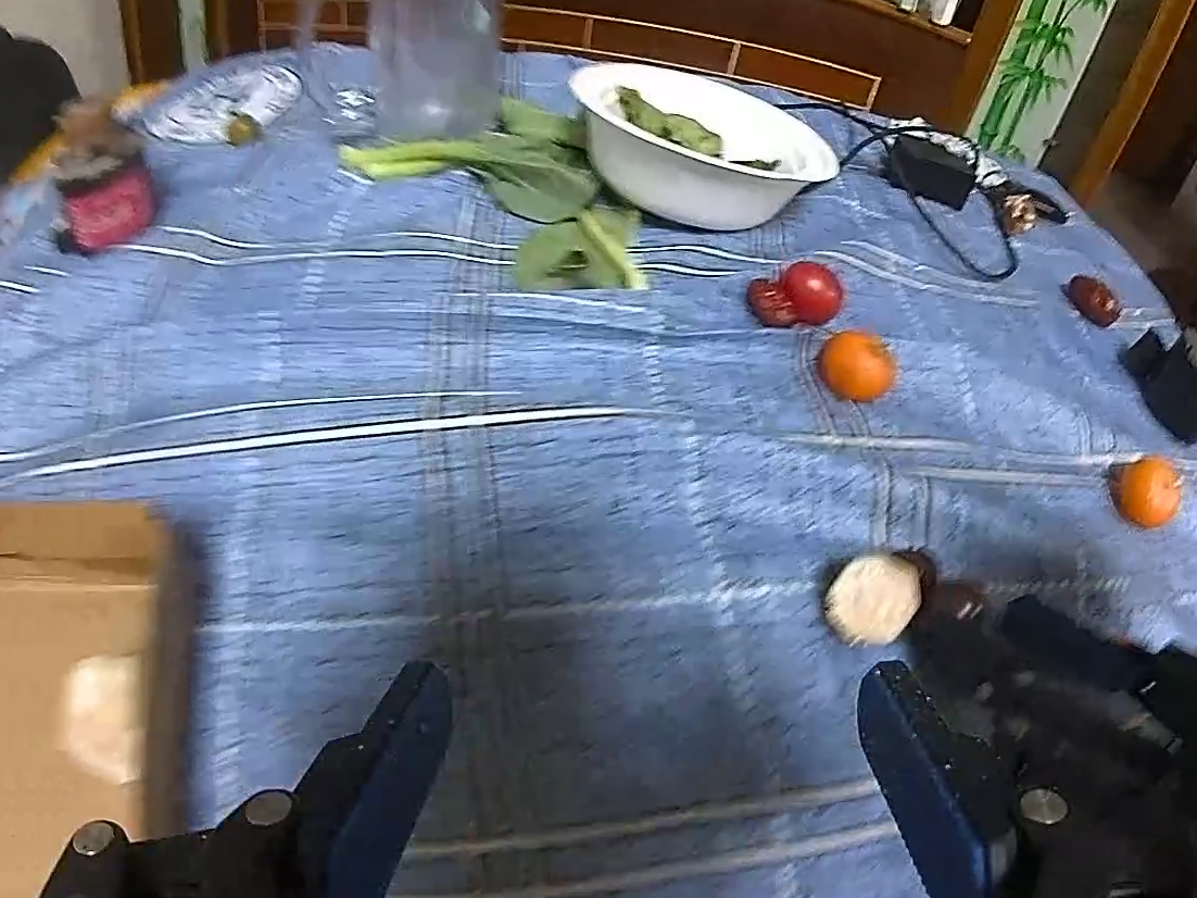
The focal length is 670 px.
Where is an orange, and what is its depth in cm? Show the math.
Pixel: (854, 364)
Opposite edges: (828, 338), (884, 393)
Span in pixels = √((884 - 828)² + (393 - 338)²) = 78 px
Physical span ≈ 3.3 cm
Depth = focal length × physical span / span in pixels = 670 × 3.3 / 78 = 28.3 cm
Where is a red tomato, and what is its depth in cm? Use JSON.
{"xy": [811, 286], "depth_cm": 29.2}
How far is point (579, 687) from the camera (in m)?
0.184
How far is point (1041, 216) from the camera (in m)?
0.477
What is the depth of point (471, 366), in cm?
24.1
